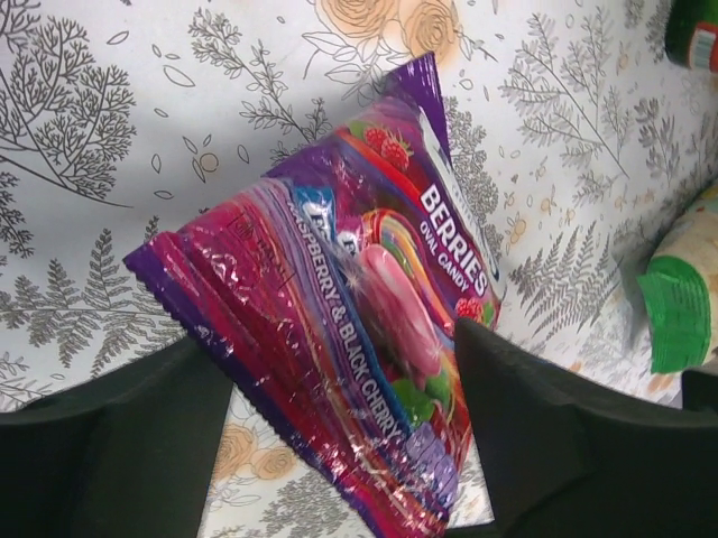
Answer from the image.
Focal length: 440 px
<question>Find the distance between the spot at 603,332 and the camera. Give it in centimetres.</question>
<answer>41.7 centimetres</answer>
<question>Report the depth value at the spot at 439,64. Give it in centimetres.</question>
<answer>20.5 centimetres</answer>
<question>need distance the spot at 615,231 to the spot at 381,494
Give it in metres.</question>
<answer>0.316 metres</answer>
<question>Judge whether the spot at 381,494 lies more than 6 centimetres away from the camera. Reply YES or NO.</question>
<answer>YES</answer>
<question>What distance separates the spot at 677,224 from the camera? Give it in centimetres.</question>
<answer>37.0 centimetres</answer>
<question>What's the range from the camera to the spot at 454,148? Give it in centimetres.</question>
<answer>23.1 centimetres</answer>
